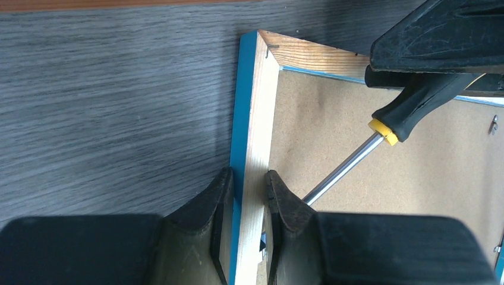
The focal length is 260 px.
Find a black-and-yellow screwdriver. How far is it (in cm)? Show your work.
Pixel: (431, 88)
Edge pixels: (373, 114), (396, 142)
Size in the image = sqrt((396 - 373)**2 + (142 - 114)**2) = 36 px
Actual size ~ 1.8 cm
Distance from the camera = focal length * actual size / size in the image = 260 * 1.8 / 36 = 13.0 cm
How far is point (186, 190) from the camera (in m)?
0.143
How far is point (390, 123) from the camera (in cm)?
12.6
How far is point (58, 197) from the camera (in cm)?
11.5
